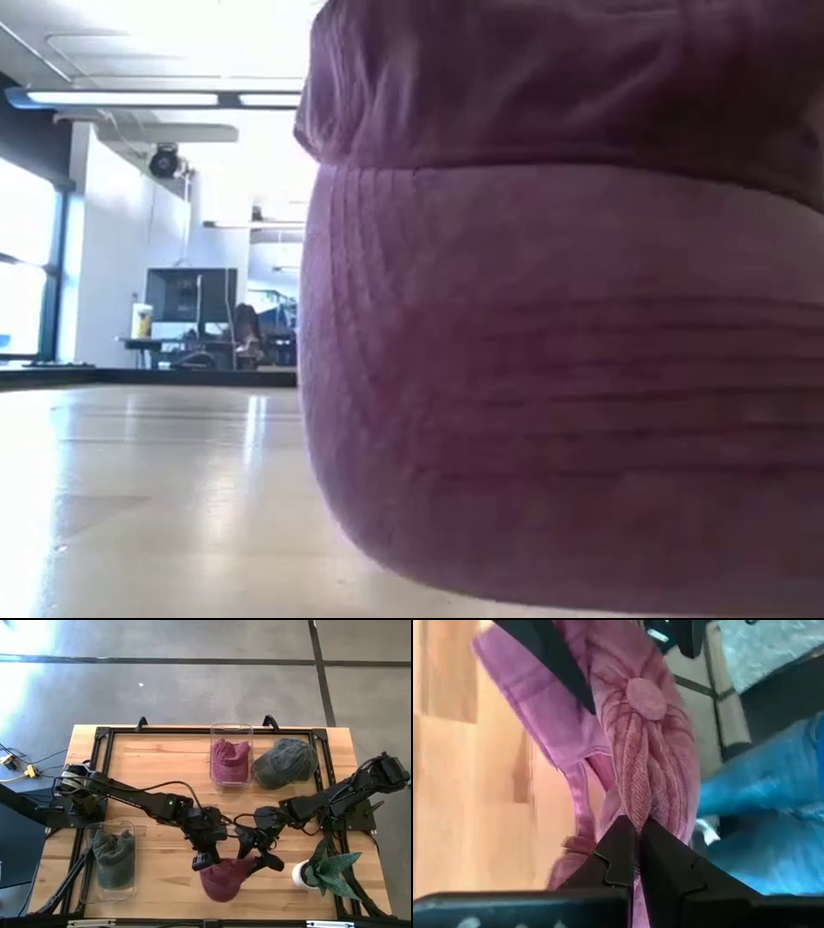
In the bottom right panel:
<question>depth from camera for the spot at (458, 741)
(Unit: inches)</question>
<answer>9.1 inches</answer>
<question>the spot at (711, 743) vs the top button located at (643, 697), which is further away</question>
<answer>the spot at (711, 743)</answer>
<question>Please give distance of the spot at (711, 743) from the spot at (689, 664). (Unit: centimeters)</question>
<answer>55.4 centimeters</answer>
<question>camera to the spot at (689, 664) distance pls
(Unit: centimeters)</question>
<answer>201.5 centimeters</answer>
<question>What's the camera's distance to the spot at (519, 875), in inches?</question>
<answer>9.3 inches</answer>
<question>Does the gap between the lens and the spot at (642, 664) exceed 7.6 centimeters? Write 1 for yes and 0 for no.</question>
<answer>1</answer>
